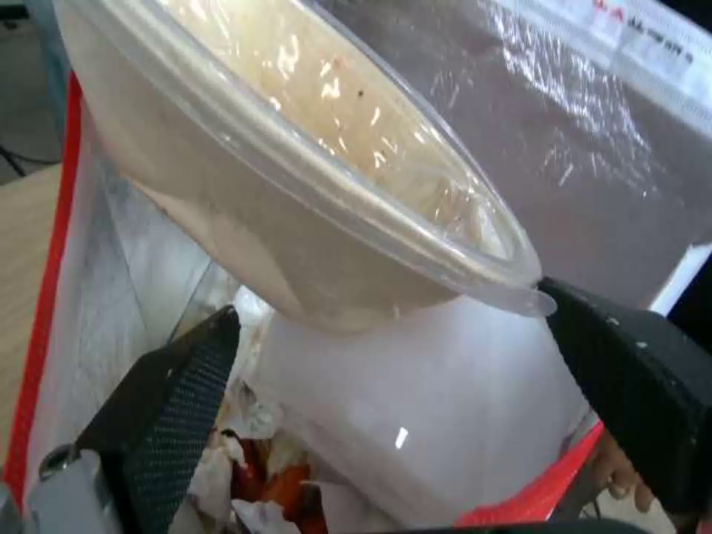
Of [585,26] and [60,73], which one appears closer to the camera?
[585,26]

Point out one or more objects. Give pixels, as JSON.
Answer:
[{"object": "white round bowl", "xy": [414, 415]}]

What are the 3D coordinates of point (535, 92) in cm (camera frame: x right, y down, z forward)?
(13.2, -10.3, 26.4)

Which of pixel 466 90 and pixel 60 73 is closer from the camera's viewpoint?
pixel 466 90

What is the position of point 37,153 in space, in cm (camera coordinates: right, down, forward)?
(-115.7, -34.1, 129.9)

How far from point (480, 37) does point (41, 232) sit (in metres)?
0.461

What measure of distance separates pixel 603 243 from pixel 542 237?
4.1 cm

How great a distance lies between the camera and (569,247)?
0.281 metres

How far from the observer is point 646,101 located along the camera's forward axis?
0.240m

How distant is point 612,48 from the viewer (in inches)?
9.58

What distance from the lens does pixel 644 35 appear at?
0.234m

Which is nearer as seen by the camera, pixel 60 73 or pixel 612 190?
pixel 612 190

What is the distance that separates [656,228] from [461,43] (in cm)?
17.0

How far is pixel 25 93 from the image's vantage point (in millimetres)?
1437

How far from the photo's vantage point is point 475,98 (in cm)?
27.9

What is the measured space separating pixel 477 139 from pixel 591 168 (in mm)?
83

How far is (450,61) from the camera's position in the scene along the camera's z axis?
27.7 centimetres

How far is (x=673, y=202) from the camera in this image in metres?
0.245
